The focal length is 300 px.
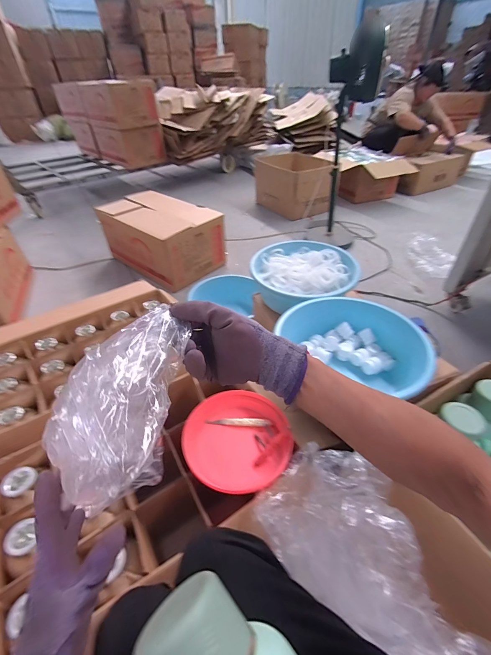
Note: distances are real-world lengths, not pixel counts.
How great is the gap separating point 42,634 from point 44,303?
5.068ft

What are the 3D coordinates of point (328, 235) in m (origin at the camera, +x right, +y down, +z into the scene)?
(0.550, -0.609, 1.958)

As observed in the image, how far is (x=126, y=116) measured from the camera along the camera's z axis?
7.520ft

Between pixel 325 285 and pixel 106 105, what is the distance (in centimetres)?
239.7

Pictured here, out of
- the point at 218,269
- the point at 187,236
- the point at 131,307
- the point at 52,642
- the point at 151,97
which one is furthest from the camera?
the point at 151,97

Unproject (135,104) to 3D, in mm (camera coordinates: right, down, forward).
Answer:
(-846, -1717, 2277)

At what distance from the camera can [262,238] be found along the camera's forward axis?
7.024ft

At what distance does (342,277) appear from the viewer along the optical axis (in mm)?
988

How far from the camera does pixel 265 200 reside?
2.47 metres

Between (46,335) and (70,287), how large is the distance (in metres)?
0.72

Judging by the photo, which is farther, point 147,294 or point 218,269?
point 218,269

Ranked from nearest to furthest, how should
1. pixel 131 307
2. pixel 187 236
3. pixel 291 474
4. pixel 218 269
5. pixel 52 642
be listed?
1. pixel 52 642
2. pixel 291 474
3. pixel 131 307
4. pixel 187 236
5. pixel 218 269

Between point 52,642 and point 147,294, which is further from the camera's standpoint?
point 147,294

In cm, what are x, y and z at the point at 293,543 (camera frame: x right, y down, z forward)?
(8.8, 39.9, 54.4)

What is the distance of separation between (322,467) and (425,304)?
48.28 inches

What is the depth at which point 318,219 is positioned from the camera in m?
1.98

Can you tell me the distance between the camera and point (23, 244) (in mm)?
2055

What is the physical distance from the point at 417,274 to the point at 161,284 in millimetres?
1447

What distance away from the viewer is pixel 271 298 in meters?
0.98

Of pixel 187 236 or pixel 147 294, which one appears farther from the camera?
pixel 187 236

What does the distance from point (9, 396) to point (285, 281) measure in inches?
34.03

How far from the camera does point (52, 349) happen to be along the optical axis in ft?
3.12

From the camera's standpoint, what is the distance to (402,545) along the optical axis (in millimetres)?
438
